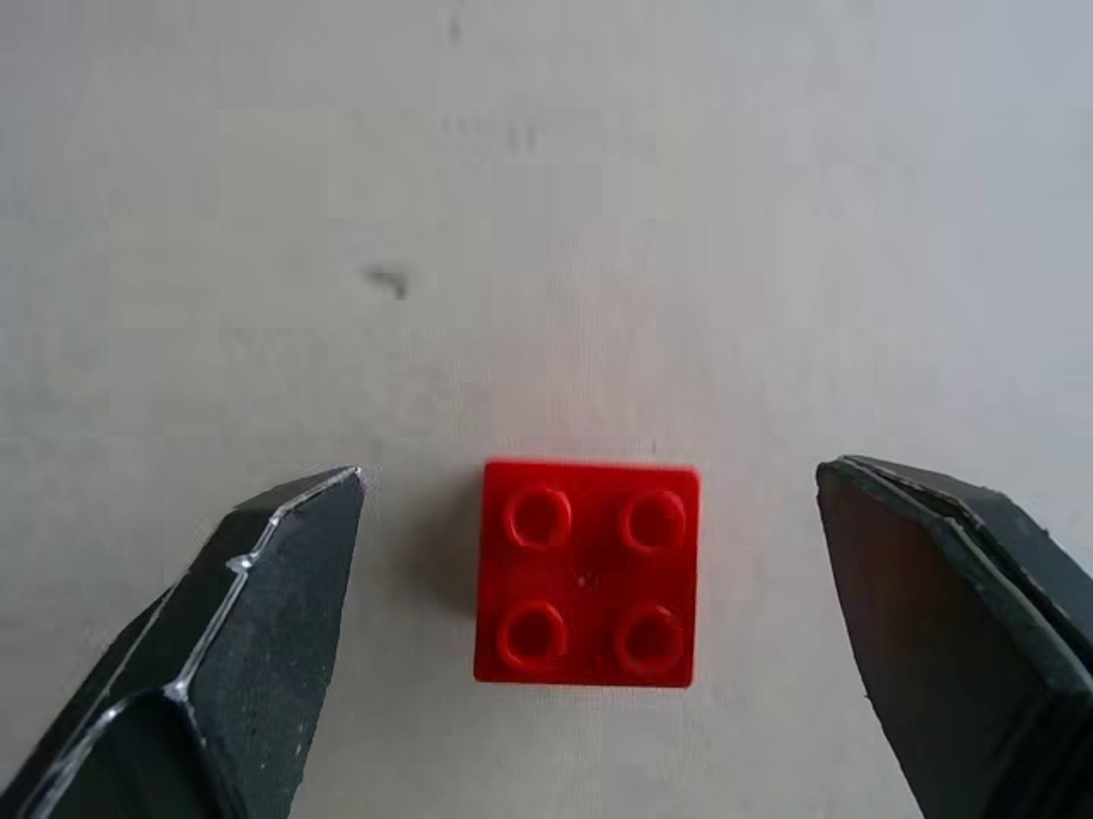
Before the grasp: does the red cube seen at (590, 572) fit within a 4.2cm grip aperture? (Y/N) Y
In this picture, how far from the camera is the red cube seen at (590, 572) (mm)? It's 92mm away.
